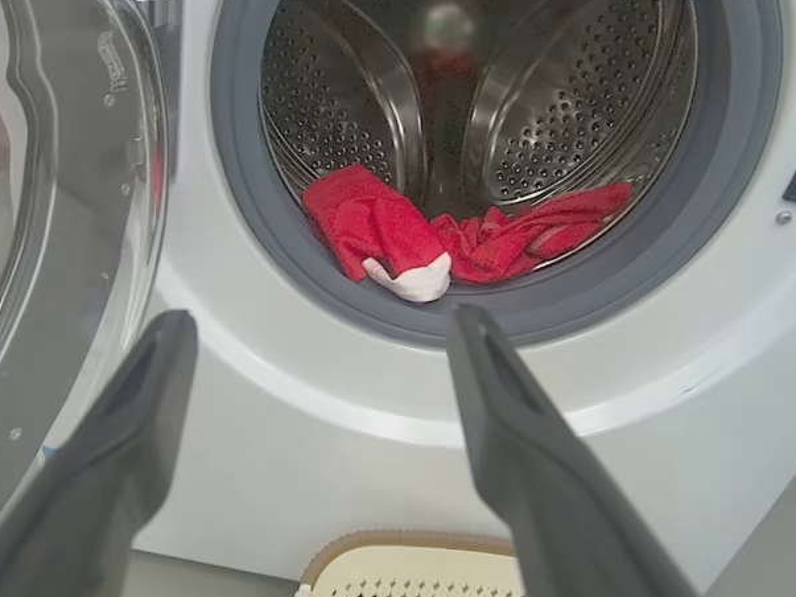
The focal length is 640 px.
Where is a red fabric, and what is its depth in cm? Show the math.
Position in the image: (368, 221)
Endpoints: (314, 220), (590, 237)
Apparent size = sqrt((590 - 314)**2 + (237 - 220)**2) = 277 px
Real size ~ 21.7 cm
Distance from the camera = focal length * real size / apparent size = 640 * 21.7 / 277 = 50.1 cm
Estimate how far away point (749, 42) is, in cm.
35.3
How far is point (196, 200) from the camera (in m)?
0.443
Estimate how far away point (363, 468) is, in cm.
51.2
